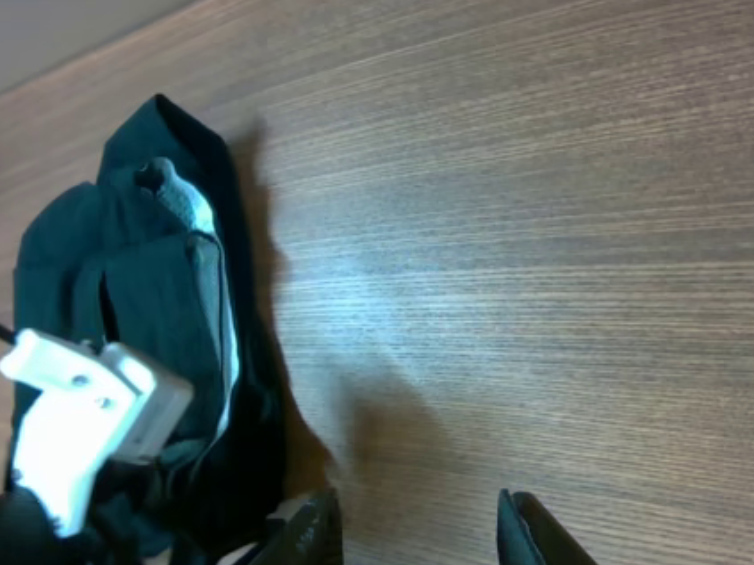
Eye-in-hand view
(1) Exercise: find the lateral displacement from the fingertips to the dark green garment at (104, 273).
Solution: left by 0.229 m
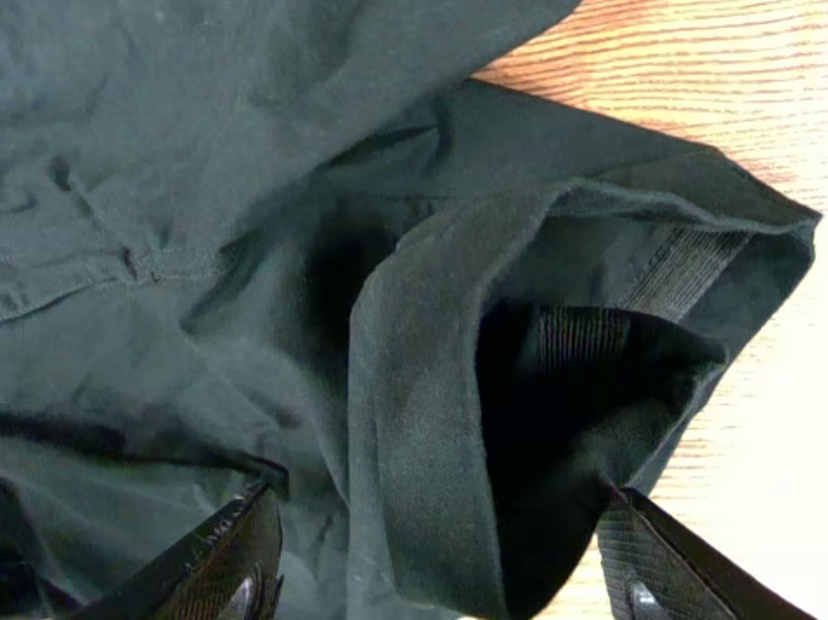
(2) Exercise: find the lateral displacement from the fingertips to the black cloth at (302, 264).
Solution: left by 0.065 m
